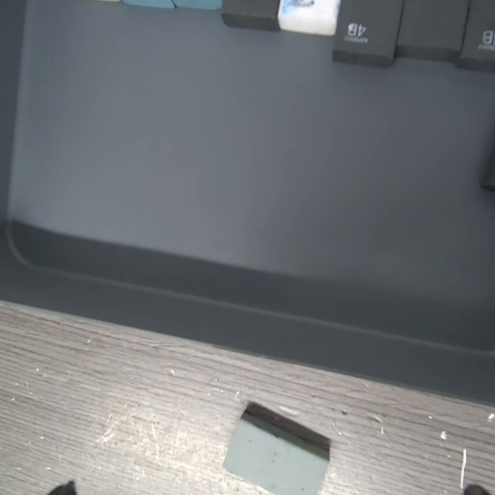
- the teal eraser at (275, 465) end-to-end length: 4.5 centimetres
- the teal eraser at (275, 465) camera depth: 17.8 centimetres
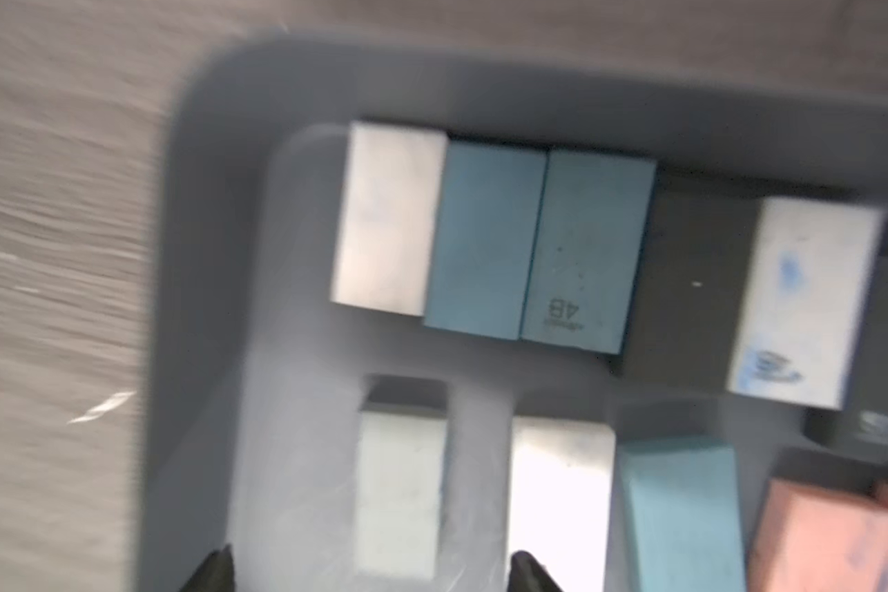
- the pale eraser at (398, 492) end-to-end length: 4.6 centimetres
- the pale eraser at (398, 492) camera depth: 13.2 centimetres
